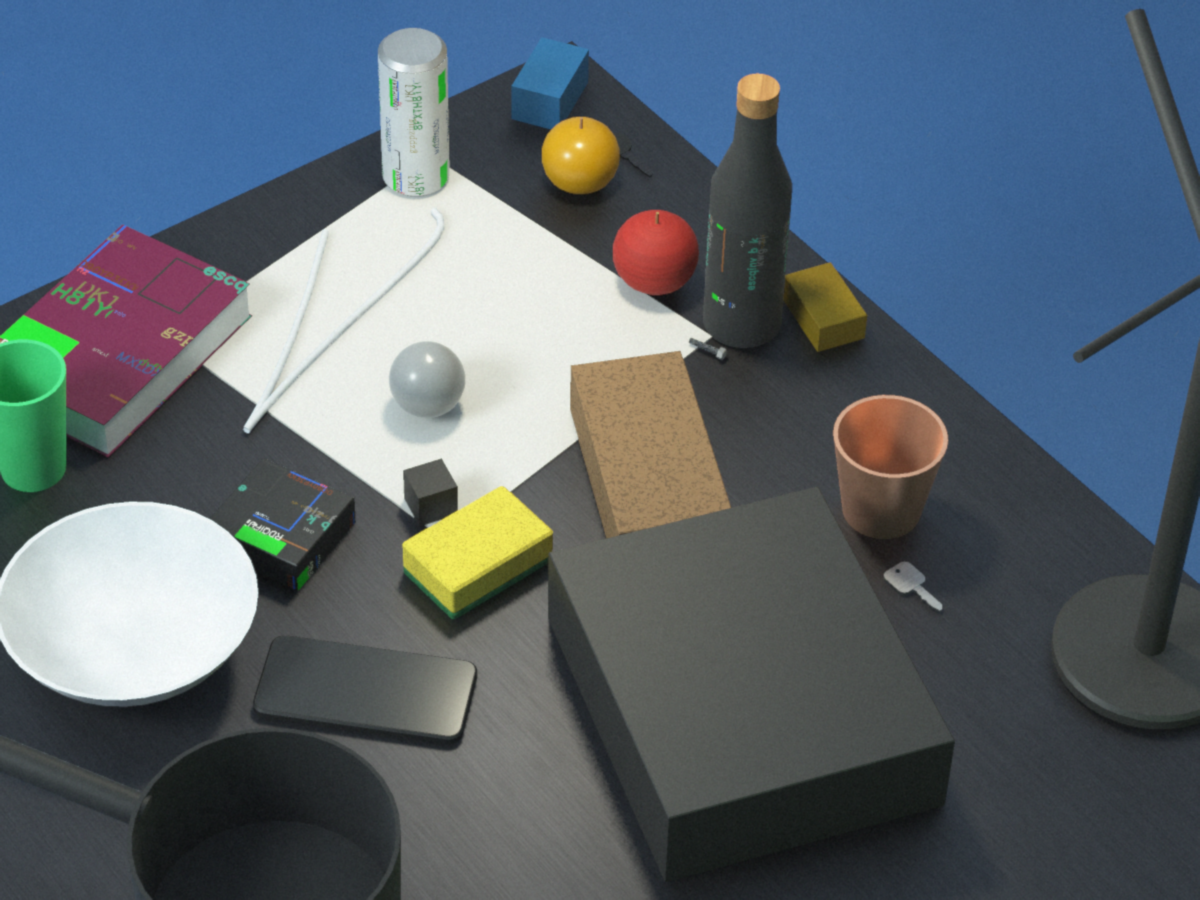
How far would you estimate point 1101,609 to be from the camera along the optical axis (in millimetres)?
2246

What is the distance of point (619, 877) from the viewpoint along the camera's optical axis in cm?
209.7

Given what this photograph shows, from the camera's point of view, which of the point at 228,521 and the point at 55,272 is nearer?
the point at 228,521

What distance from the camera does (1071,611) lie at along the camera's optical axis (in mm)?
2244

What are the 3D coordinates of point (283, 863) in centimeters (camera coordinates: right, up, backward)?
(-20.6, -26.9, -209.4)

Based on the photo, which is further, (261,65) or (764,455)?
(261,65)

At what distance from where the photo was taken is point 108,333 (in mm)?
2384

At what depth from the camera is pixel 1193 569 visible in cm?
315.6

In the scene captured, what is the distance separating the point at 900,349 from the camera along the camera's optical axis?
2441 millimetres

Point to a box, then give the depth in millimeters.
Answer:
[824,307], 2434 millimeters

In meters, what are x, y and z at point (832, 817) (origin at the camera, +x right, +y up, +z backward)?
(0.152, -0.241, -2.106)

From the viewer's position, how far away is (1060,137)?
3.60m

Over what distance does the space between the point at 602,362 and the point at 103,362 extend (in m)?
0.37

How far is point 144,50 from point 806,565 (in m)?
1.71

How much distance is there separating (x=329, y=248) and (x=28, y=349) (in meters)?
0.30

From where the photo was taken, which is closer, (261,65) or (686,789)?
(686,789)

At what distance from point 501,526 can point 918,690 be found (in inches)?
13.07

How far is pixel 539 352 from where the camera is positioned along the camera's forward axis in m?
2.43

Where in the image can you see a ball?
[427, 379]
